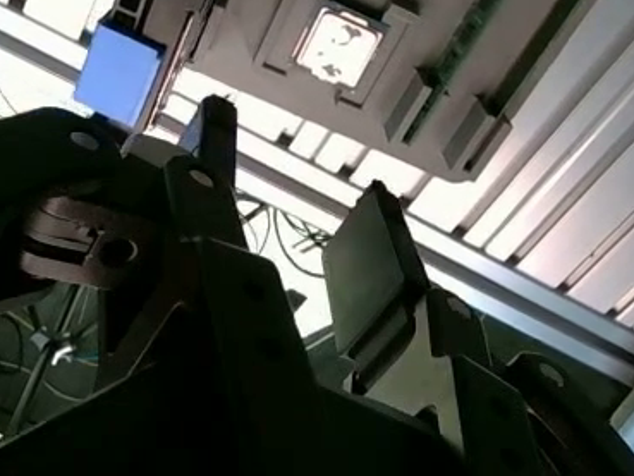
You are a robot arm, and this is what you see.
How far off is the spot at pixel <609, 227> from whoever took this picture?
Close to 41.9 centimetres.
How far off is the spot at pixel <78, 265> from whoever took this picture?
Close to 10.9 centimetres.
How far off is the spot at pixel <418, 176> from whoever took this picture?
Close to 39.8 centimetres.
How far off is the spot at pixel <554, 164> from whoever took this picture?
Close to 39.5 centimetres.
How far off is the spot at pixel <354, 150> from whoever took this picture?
Close to 38.8 centimetres.
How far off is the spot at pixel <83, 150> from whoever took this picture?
Close to 10.4 centimetres.
